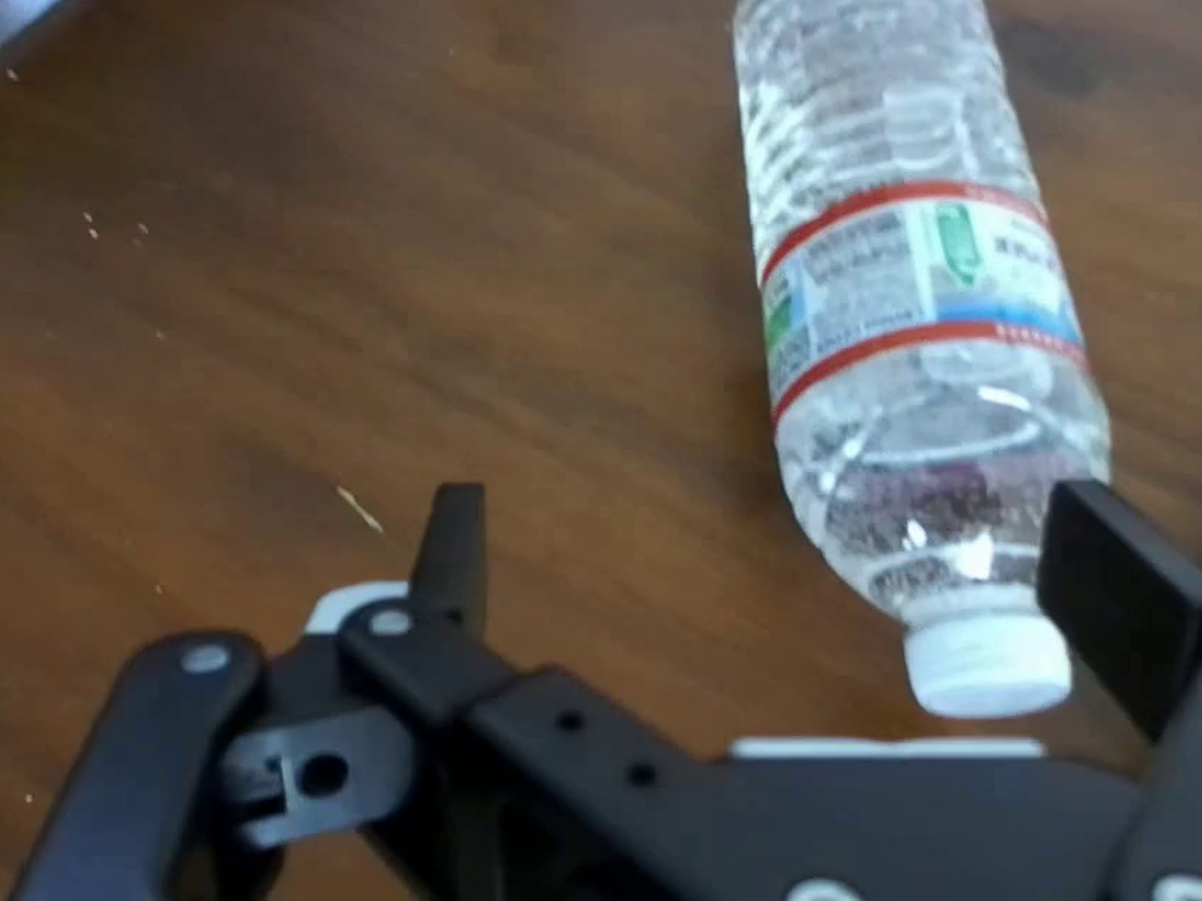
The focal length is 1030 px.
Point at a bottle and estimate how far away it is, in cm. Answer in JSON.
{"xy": [938, 409], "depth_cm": 18.9}
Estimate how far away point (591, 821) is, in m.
0.079
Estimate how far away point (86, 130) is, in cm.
29.8
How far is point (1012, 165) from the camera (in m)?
0.220
